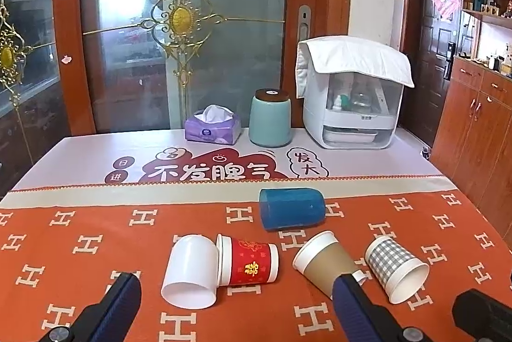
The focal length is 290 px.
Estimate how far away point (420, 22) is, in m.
2.37
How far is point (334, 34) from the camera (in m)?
0.71
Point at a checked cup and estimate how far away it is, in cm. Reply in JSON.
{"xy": [395, 268], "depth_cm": 32.9}
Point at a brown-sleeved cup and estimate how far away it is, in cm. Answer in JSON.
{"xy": [321, 266], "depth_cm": 34.7}
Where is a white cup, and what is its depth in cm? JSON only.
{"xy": [189, 273], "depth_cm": 32.7}
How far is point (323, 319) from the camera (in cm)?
33.2
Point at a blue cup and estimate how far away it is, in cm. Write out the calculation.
Pixel: (291, 208)
Edge pixels: (259, 210), (325, 208)
Span in pixels = √((325 - 259)² + (210 - 208)²) = 66 px
Real span ≈ 11.1 cm
Distance = focal length · real span / span in pixels = 290 · 11.1 / 66 = 48.8 cm
